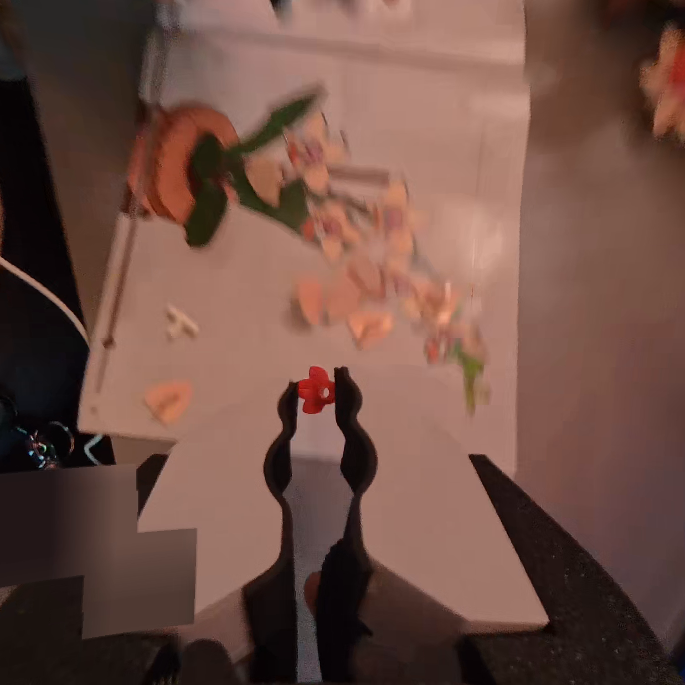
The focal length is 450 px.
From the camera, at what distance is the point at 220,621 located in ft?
0.191

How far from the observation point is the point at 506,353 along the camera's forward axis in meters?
0.196

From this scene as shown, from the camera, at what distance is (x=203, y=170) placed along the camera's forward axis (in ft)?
0.704

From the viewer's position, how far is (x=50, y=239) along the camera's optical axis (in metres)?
0.249

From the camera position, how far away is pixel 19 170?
0.817ft

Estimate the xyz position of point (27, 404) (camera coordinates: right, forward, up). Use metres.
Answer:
(-0.177, 0.241, -0.037)

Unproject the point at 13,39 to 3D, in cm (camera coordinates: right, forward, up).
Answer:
(-15.5, 23.1, 13.8)

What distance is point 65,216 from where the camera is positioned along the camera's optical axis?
200 mm

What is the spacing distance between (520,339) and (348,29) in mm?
176

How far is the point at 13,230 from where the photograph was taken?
0.237 meters

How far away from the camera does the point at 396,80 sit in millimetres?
241

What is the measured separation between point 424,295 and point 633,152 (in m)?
0.130

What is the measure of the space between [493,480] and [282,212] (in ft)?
0.526

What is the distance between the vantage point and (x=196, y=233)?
20.3 cm

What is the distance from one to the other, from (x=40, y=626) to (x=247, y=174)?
0.645 feet

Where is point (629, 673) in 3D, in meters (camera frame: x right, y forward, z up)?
(0.037, 0.053, -0.043)

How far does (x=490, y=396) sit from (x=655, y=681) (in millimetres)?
140
